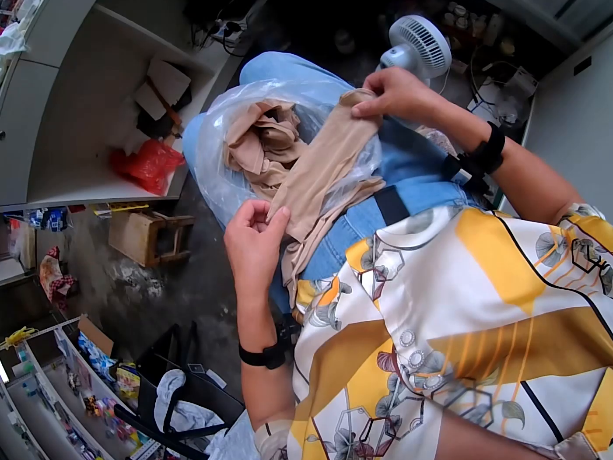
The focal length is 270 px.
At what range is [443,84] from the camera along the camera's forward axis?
2.907ft

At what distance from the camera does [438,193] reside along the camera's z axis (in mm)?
306

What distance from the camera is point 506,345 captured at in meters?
0.14

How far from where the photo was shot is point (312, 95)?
35.4 centimetres

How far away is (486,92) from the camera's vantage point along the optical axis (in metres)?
0.84

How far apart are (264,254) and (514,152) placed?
12.97 inches

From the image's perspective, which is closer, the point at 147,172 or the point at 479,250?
the point at 479,250

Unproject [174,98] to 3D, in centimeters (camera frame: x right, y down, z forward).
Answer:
(-61.2, -60.8, 103.0)

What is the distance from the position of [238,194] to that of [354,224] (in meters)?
0.19

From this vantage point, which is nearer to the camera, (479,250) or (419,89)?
(479,250)

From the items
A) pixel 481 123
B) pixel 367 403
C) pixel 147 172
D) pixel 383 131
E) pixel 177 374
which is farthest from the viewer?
pixel 147 172

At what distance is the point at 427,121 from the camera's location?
27.8cm

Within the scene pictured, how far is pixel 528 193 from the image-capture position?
244 millimetres

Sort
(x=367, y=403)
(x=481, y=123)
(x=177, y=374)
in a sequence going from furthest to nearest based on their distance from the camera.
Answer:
1. (x=177, y=374)
2. (x=481, y=123)
3. (x=367, y=403)

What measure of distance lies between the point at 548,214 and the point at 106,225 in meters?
2.10

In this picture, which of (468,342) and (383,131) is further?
(383,131)

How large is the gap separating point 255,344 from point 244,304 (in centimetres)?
5.6

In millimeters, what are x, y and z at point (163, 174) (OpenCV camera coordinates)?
(-645, -252, 1079)

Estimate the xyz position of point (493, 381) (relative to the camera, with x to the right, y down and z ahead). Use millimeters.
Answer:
(117, 95, 120)

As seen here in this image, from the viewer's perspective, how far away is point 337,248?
1.052 ft

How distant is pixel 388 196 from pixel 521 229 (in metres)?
0.18

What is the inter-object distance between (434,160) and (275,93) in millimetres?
245

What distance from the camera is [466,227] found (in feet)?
0.68
